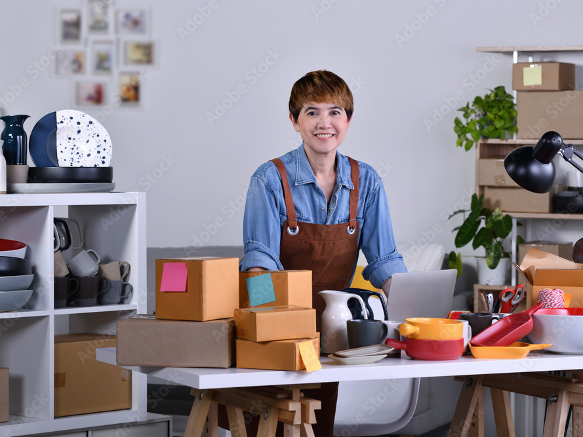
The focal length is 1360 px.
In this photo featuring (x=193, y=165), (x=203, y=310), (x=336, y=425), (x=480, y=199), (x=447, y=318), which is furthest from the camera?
(x=193, y=165)

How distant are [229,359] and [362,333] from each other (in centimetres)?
33

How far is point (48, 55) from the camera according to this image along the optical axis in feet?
28.2

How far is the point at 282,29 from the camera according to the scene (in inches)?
321

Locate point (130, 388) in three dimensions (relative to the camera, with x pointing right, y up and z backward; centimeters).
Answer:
(-53, -56, -448)

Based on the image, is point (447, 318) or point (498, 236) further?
point (498, 236)

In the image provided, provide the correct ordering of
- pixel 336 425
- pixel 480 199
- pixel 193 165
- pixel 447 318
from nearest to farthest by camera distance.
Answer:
pixel 447 318 → pixel 336 425 → pixel 480 199 → pixel 193 165

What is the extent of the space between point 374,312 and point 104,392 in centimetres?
142

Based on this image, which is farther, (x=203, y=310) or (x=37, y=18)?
(x=37, y=18)

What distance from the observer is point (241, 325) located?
2937mm

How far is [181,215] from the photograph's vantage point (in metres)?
8.45

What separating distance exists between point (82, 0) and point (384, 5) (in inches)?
76.2

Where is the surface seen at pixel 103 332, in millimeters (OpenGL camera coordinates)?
(-627, -382, -4550)

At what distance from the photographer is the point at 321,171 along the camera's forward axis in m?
4.11

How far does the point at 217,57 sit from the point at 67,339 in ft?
13.8

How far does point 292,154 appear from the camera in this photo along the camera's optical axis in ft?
13.6

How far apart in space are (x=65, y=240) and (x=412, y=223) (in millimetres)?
3879

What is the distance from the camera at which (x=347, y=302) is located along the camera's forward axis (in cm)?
322

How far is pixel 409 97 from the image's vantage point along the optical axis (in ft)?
25.7

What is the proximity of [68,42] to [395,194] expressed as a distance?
231cm

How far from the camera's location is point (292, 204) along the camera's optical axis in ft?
13.3

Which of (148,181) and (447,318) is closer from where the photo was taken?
(447,318)

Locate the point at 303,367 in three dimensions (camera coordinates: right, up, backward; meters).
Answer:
(0.03, -0.31, -2.87)
